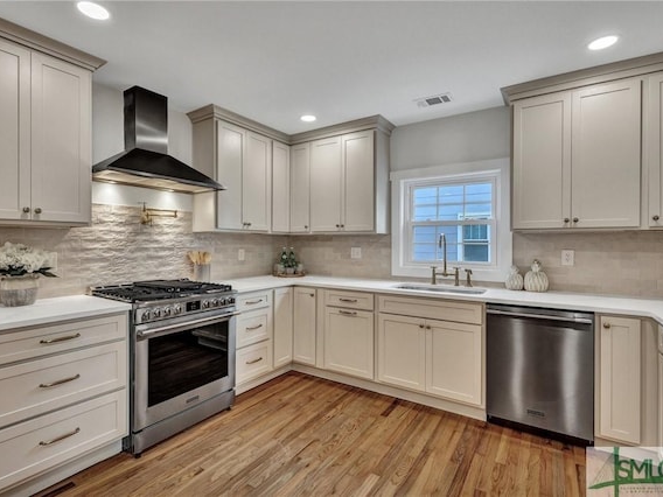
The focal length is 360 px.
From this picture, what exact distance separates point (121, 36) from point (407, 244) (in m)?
2.79

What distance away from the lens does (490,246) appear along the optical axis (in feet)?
10.4

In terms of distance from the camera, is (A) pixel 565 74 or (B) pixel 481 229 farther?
(B) pixel 481 229

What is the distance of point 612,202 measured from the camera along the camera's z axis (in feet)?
7.81

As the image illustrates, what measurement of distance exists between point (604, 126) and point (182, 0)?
8.81ft

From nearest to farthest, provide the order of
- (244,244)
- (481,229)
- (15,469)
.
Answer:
(15,469) < (481,229) < (244,244)

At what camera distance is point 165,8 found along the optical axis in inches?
71.5

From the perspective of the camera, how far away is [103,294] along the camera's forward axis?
2.45 m

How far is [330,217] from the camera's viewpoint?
12.2ft

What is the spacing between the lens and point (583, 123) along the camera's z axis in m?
2.46

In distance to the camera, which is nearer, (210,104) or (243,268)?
(210,104)

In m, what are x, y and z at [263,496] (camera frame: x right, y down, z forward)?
(-0.35, 1.28, 1.84)

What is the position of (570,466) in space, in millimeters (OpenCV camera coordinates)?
(1391, 1268, 2067)

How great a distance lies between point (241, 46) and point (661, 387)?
10.1 ft

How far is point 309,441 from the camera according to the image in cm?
234

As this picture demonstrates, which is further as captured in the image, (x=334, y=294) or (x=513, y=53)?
(x=334, y=294)

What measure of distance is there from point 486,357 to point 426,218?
4.84 feet

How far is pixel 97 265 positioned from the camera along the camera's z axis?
2.65 m

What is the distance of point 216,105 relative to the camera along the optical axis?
3.11 meters

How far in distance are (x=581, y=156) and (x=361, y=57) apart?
1.67m

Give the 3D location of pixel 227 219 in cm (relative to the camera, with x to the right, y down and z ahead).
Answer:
(-96, -26, 329)

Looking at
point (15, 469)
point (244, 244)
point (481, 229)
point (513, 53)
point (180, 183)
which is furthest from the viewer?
point (244, 244)

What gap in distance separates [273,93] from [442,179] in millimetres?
1734
